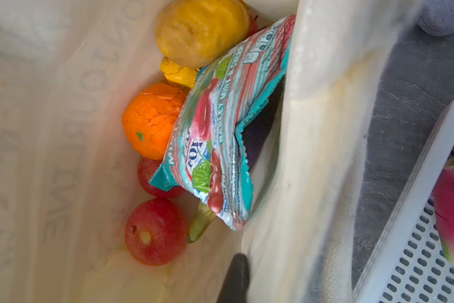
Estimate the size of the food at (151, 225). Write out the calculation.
Real size ~ 5.9 cm
Opposite edges: (139, 205), (172, 260)
Apparent size = sqrt((172 - 139)**2 + (260 - 205)**2) = 64 px
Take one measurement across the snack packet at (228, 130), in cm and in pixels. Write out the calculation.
Real size ~ 11.5 cm
Opposite edges: (199, 198), (277, 21)
Apparent size = sqrt((277 - 199)**2 + (198 - 21)**2) = 193 px
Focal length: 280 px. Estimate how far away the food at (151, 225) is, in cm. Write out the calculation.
Depth = focal length * real size / apparent size = 280 * 5.9 / 64 = 25.8 cm
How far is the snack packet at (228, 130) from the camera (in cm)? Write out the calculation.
Depth = focal length * real size / apparent size = 280 * 11.5 / 193 = 16.7 cm
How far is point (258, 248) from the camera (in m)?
0.08
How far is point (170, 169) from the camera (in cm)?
21.9
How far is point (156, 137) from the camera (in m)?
0.24
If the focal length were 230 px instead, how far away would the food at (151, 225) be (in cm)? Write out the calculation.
Depth = focal length * real size / apparent size = 230 * 5.9 / 64 = 21.2 cm
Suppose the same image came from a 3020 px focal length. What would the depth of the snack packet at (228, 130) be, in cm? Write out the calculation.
Depth = focal length * real size / apparent size = 3020 * 11.5 / 193 = 179.9 cm
